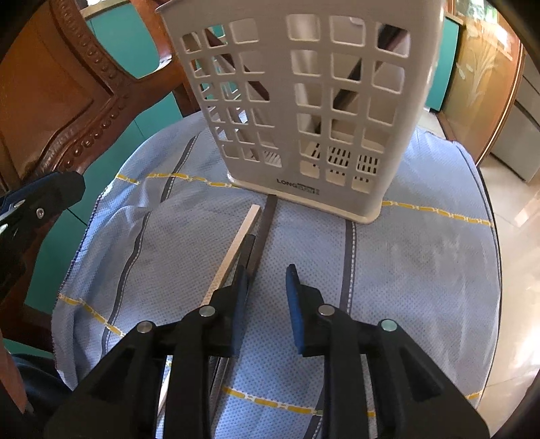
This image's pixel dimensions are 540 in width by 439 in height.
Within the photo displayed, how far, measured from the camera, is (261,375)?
86 millimetres

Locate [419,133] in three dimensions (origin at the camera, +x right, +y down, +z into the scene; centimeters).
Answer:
(15.4, -8.7, 15.5)

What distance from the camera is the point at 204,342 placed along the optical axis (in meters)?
0.07

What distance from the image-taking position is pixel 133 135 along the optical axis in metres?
0.52

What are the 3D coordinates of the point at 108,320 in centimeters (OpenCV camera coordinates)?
(-11.4, 7.2, 10.2)

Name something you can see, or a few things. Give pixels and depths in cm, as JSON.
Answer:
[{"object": "cloth", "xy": [405, 270], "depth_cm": 10.2}]

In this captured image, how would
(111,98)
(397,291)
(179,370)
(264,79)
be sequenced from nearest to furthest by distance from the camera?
(179,370), (264,79), (397,291), (111,98)

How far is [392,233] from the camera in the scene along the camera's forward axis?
116mm

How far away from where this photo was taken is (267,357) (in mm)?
91

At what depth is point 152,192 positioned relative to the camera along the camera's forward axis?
156 mm

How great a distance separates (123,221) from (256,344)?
14.1 centimetres

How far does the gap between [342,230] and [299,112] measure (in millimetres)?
75

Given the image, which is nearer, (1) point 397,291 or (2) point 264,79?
(2) point 264,79

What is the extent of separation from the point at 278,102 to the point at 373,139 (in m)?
0.05

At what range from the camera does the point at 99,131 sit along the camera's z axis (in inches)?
4.76

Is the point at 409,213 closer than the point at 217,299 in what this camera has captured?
No

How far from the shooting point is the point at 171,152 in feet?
0.57

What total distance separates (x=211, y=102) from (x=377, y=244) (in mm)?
127
